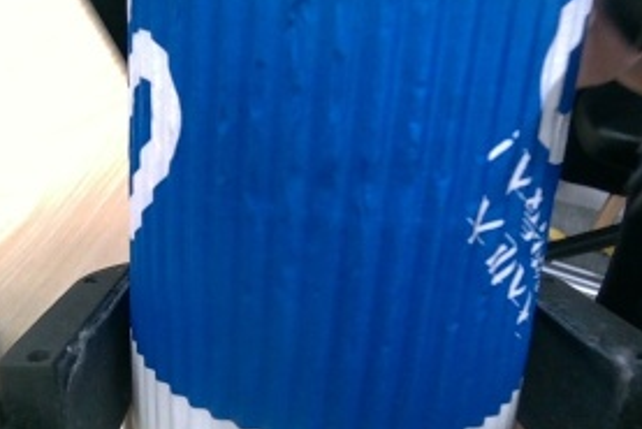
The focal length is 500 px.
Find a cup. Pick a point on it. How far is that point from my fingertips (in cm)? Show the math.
Where the fingertips would meet: at (307, 295), depth ≈ 11.4 cm
Cup: at (330, 216), depth ≈ 5.3 cm
Forward = object depth − fingertip depth = 5.3 − 11.4 = -6.1 cm
Right of the fingertips ≈ -0.3 cm
Down from the fingertips ≈ -1.2 cm
Total distance = √(forward² + right² + down²) = √((-6.1)² + (-0.3)² + (-1.2)²) = 6.2 cm
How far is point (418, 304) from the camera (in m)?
0.056
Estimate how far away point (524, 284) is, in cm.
6.1
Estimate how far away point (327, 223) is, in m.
0.053
